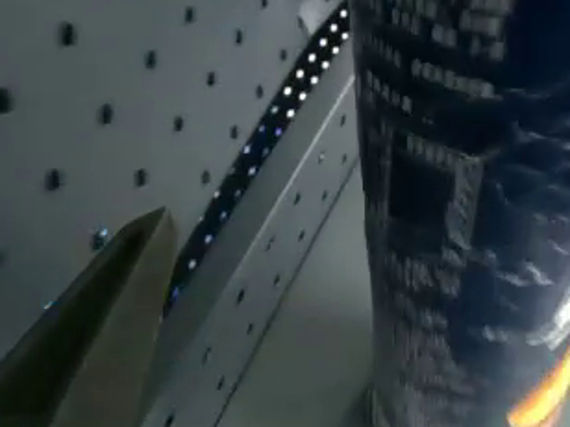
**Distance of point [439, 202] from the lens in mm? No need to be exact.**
112 millimeters, roughly.

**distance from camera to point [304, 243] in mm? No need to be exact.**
Approximately 283 millimeters.

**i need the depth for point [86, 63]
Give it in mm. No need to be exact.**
I'd estimate 166 millimeters.

